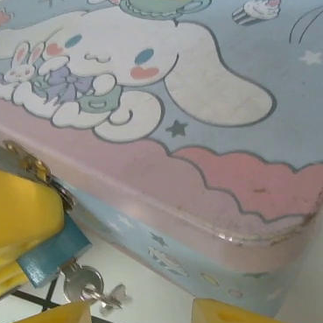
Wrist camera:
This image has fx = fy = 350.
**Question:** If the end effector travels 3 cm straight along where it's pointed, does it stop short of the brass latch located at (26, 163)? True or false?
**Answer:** True

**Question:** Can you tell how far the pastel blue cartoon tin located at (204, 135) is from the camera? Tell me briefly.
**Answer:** 9.1 cm or so.

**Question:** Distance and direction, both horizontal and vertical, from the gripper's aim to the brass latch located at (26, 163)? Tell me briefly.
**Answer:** Shift 4.2 cm left and 2.5 cm up.

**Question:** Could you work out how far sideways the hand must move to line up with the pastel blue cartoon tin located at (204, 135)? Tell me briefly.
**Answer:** Looks like 1.6 cm right.

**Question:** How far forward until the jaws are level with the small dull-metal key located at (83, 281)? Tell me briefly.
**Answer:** Approx. 2.6 cm.

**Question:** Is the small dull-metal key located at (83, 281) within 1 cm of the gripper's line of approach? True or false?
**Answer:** False

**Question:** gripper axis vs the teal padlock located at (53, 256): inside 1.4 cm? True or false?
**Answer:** False

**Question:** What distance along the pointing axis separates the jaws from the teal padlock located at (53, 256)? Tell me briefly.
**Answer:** Close to 2.8 cm.

